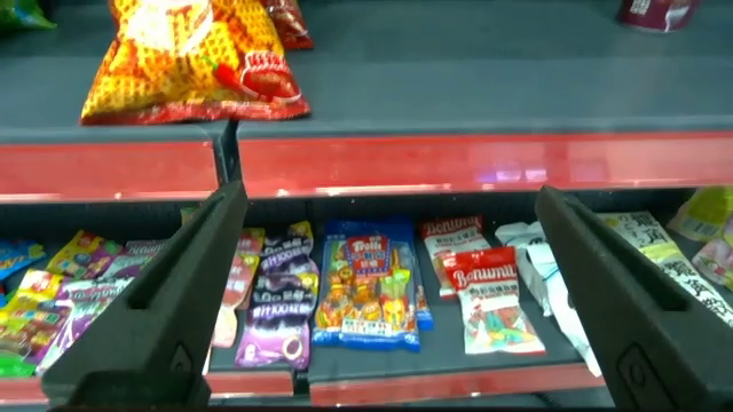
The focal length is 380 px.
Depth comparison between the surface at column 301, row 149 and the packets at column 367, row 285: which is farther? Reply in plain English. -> Checking the surface at column 301, row 149 against the packets at column 367, row 285, the farther from the camera turns out to be the packets at column 367, row 285.
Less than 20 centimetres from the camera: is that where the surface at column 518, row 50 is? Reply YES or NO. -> NO
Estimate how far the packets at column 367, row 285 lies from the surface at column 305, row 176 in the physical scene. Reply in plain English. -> The packets at column 367, row 285 lie at a distance from the surface at column 305, row 176 of about 31.8 centimetres.
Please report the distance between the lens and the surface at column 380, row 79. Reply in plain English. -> The range from the camera to the surface at column 380, row 79 is 28.2 centimetres.
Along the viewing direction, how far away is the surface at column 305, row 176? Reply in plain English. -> The surface at column 305, row 176 sits 23.5 centimetres from the camera.
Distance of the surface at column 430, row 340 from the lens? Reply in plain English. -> The photo places the surface at column 430, row 340 at a depth of 50.6 centimetres.
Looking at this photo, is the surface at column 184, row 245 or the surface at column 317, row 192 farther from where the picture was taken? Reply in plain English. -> Between the surface at column 317, row 192 and the surface at column 184, row 245, the one that lies farther from the camera is the surface at column 317, row 192.
